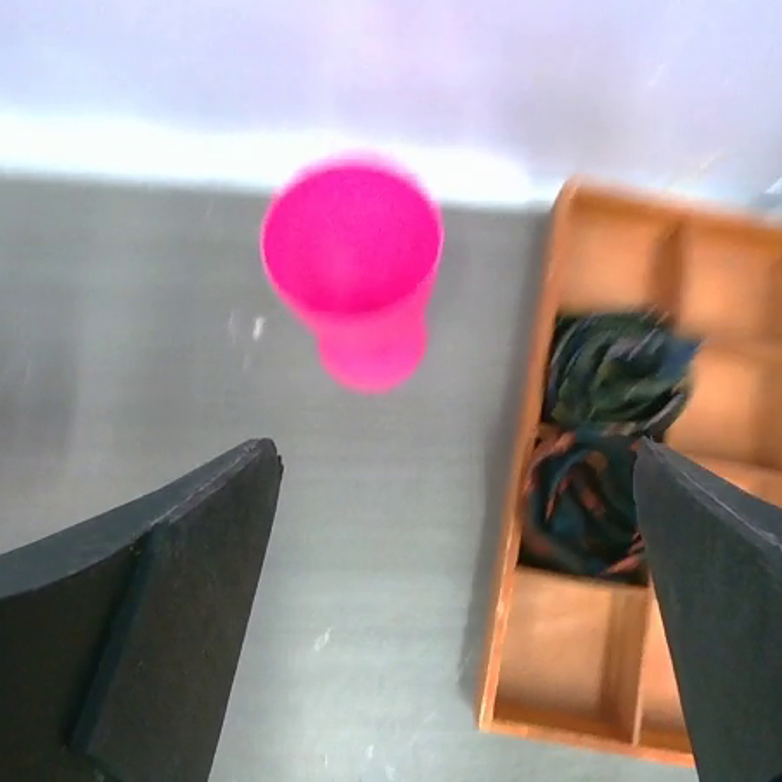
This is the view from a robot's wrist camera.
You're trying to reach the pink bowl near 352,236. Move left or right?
The answer is left.
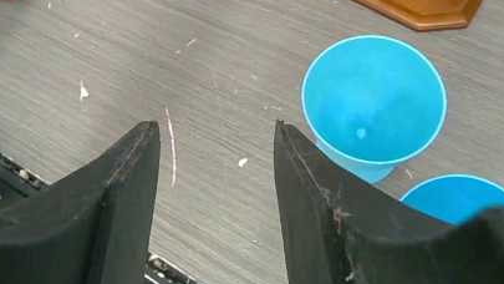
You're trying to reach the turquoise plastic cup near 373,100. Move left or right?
The answer is right.
